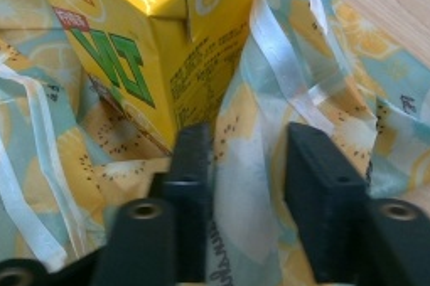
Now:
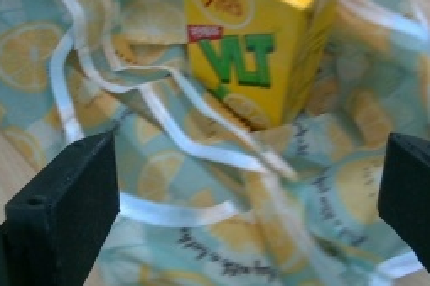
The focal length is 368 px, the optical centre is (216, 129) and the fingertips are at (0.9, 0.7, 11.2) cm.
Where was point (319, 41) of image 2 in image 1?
[232, 44]
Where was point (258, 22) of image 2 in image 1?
[113, 21]
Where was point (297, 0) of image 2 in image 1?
out of view
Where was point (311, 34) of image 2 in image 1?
[203, 39]
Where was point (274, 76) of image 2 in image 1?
[152, 93]
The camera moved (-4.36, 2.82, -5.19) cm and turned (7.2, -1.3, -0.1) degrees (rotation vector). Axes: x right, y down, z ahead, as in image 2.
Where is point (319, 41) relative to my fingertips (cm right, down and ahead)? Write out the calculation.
In image 1: (232, 44)
Lens distortion: small
Corrected for the turn = (232, 44) rotated by (-7.2, 1.3, 0.1) degrees = (240, 92)
Disparity in x = 240 - 319 = -79 px
Pixels from centre = 240 - 216 = 24 px
Depth = (focal length * move right - pixels from centre * move ahead) / disparity = (368 * (-4.36) - 24 * (-5.19)) / (-79) = (-1604.48 - (-124.56)) / (-79) = -1479.92 / (-79) = 18.7 cm
Right of the camera = (x - centre x) * depth / focal length = (319 - 216) * 18.7 / 368 = 5.2 cm
Down from the camera = (y - centre y) * depth / focal length = (41 - 129) * 18.7 / 368 = -4.5 cm
Offset = (right, down, depth) - fingertips = (5.2, -4.5, 18.7) - (0.9, 0.7, 11.2) = (4.3, -5.2, 7.5) cm
Between the fingers? no
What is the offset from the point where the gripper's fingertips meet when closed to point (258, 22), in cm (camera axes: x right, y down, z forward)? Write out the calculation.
In image 1: (113, 21)
Lens distortion: small
Corrected for the turn = (113, 21) rotated by (-7.2, 1.3, 0.1) degrees = (125, 70)
Disparity in x = 125 - 258 = -133 px
Pixels from centre = 125 - 216 = -91 px
Depth = (focal length * move right - pixels from centre * move ahead) / disparity = (368 * (-4.36) - (-91) * (-5.19)) / (-133) = (-1604.48 - 472.29) / (-133) = -2076.77 / (-133) = 15.6 cm
Right of the camera = (x - centre x) * depth / focal length = (258 - 216) * 15.6 / 368 = 1.8 cm
Down from the camera = (y - centre y) * depth / focal length = (22 - 129) * 15.6 / 368 = -4.5 cm
Offset = (right, down, depth) - fingertips = (1.8, -4.5, 15.6) - (0.9, 0.7, 11.2) = (0.9, -5.2, 4.4) cm
Between the fingers? no
